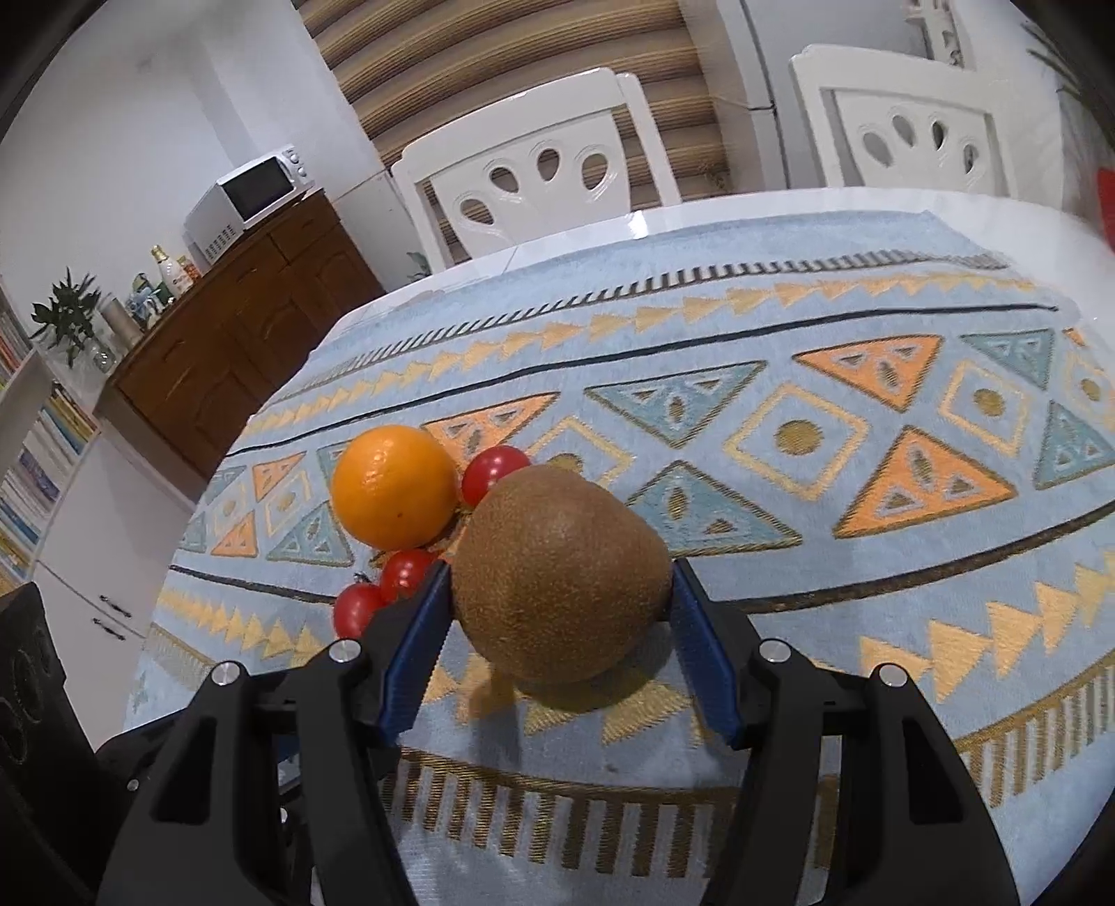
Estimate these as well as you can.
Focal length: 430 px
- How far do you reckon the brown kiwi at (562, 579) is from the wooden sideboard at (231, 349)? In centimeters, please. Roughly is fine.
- 136 cm.
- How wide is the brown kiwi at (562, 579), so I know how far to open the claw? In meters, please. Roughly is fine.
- 0.06 m.
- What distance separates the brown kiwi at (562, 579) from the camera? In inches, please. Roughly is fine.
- 4 in.
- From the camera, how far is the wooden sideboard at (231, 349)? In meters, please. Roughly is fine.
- 0.98 m.
